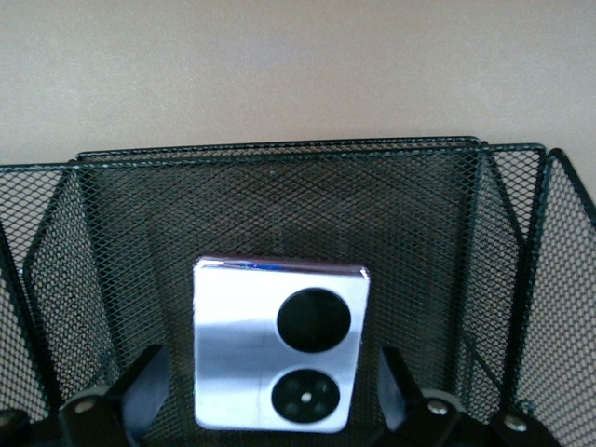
- Q: fingertip offset to the small pale lilac phone in gripper frame?
- Right: 2 mm, up: 9 mm, back: 7 mm
